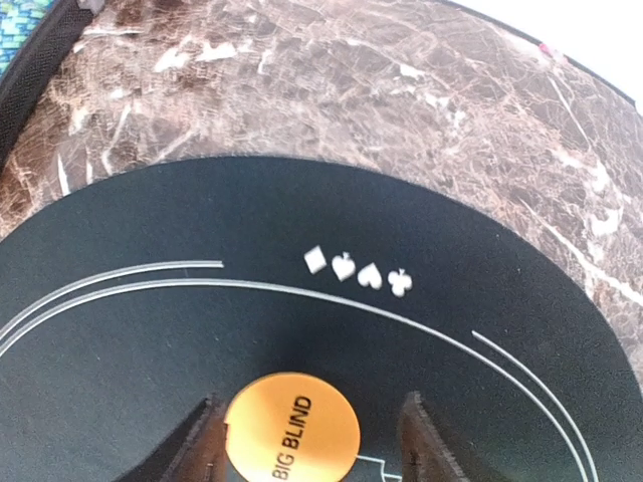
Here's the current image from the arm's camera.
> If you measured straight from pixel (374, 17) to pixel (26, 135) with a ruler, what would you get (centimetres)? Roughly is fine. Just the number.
21
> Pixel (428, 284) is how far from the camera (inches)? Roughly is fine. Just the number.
5
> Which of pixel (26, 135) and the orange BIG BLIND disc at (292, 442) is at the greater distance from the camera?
pixel (26, 135)
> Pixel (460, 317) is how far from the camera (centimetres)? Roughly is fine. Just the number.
12
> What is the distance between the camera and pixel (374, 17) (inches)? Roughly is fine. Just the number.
6
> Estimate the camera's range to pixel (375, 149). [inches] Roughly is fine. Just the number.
5
